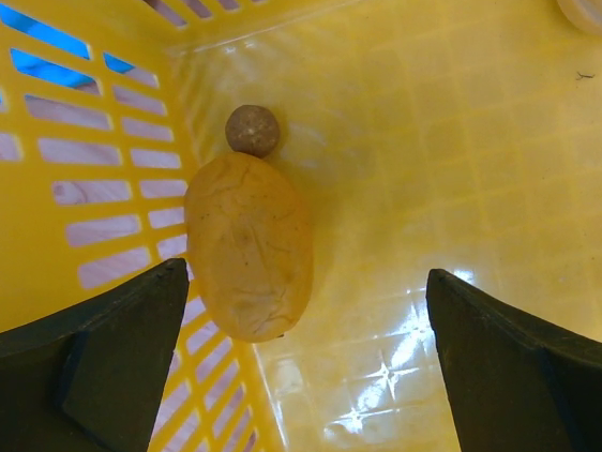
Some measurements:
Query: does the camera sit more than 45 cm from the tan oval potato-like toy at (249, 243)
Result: No
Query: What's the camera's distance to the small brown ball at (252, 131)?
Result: About 21.3 cm
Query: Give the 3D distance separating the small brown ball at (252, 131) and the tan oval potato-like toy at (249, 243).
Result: About 6.3 cm
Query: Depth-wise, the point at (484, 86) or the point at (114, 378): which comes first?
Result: The point at (114, 378)
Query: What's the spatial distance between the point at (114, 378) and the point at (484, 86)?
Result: About 21.4 cm
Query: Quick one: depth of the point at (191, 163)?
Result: About 23.5 cm
